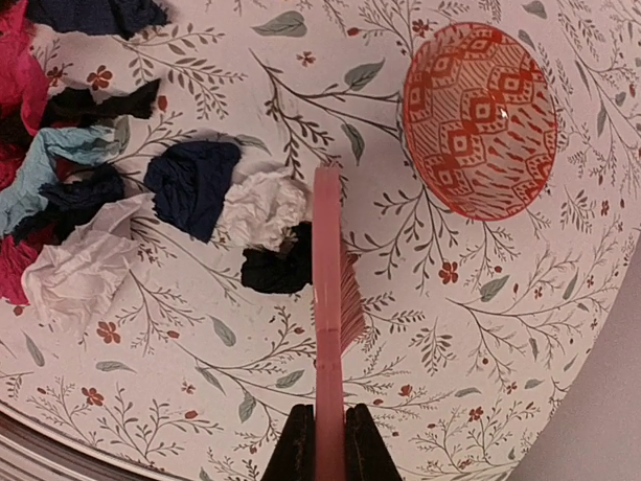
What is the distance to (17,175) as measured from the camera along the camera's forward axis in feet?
0.496

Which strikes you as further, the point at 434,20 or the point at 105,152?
the point at 434,20

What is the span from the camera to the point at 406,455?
29.2cm

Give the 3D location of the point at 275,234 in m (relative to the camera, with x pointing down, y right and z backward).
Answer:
(-0.004, -0.028, -0.223)

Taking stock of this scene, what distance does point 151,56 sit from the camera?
18.4cm

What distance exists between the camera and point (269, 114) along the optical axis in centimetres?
20.7

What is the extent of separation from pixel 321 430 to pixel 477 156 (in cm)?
21.2

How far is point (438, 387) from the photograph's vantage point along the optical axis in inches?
11.01

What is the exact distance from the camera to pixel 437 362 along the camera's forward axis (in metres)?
0.273

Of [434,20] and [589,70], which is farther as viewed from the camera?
[589,70]

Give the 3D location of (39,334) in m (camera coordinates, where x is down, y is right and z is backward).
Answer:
(0.069, -0.207, -0.200)

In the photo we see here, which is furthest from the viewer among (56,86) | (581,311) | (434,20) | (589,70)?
(581,311)

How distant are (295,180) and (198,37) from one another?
0.112 metres

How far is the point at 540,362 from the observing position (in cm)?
30.6

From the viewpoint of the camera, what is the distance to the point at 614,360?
31.5 cm

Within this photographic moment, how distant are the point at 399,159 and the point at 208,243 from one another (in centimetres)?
13.6

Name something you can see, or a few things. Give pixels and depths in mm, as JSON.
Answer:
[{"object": "red patterned dish", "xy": [481, 119], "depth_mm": 224}]

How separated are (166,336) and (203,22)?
0.206m
